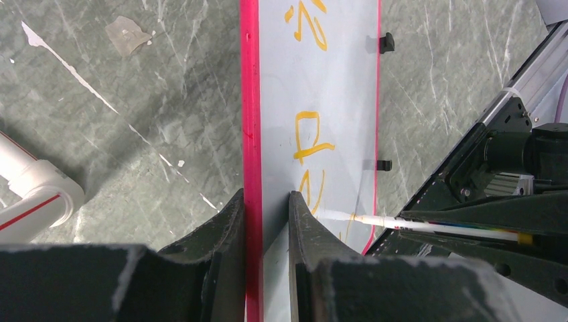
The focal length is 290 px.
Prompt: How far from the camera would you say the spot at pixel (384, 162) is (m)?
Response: In camera coordinates, the spot at pixel (384, 162) has a depth of 0.381 m.

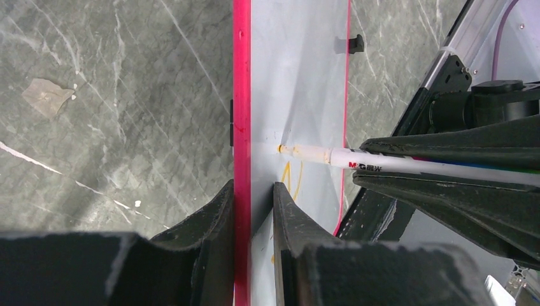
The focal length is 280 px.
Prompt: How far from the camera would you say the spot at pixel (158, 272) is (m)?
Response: In camera coordinates, the spot at pixel (158, 272) has a depth of 0.040 m.

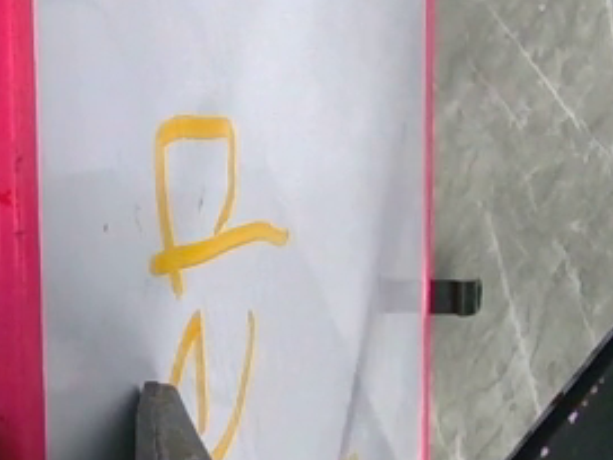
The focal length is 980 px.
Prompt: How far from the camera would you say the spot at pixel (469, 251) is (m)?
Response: In camera coordinates, the spot at pixel (469, 251) has a depth of 0.416 m.

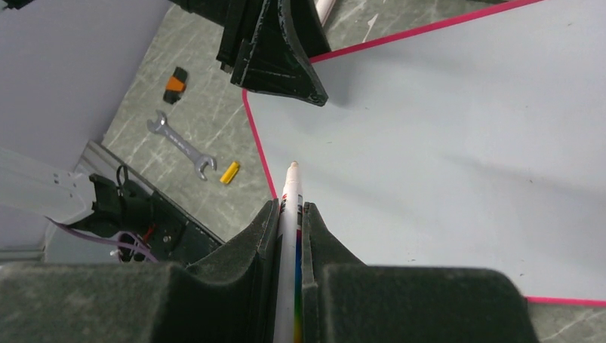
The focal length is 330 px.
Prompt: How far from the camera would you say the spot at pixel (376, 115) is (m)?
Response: In camera coordinates, the spot at pixel (376, 115) has a depth of 0.323 m.

